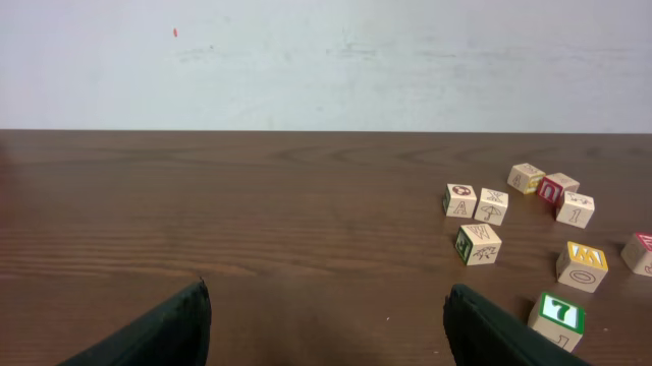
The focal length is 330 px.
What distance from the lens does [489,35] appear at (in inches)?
20.87

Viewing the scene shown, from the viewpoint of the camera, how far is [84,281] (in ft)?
1.01

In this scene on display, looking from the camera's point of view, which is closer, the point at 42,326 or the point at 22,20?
the point at 42,326

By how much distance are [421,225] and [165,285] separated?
278 millimetres

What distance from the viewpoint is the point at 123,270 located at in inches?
12.60

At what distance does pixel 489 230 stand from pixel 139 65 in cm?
57.5

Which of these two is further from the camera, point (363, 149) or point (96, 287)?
point (363, 149)

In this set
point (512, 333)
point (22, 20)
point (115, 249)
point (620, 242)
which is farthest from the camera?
point (22, 20)

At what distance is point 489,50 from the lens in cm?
54.2

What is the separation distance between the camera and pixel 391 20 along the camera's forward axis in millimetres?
516

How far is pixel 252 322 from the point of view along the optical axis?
0.28m

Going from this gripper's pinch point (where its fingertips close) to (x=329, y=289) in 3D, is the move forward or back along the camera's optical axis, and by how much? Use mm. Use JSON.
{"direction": "forward", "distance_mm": 212}

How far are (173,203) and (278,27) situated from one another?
31.2cm

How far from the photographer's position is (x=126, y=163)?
0.50 m

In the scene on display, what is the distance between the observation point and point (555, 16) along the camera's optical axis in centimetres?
51.9

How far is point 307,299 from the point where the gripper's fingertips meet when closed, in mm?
214

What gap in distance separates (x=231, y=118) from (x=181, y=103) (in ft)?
0.29

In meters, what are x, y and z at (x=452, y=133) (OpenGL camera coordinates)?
(0.232, 0.094, -0.616)

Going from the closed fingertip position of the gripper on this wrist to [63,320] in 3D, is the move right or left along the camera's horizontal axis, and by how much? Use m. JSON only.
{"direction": "left", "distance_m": 0.220}

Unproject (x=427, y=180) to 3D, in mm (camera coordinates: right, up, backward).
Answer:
(141, 5, -473)

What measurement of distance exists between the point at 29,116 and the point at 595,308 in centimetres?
86.1

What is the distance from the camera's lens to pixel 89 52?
20.86 inches

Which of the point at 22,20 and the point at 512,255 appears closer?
the point at 512,255

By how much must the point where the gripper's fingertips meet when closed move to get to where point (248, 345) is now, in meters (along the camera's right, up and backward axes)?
(-0.062, -0.093, -0.164)

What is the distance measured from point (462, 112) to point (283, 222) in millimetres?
401

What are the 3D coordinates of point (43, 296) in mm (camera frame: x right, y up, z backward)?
(-255, -101, -293)

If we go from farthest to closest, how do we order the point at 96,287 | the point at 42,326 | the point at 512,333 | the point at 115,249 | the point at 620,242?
the point at 620,242 > the point at 115,249 > the point at 96,287 > the point at 42,326 > the point at 512,333
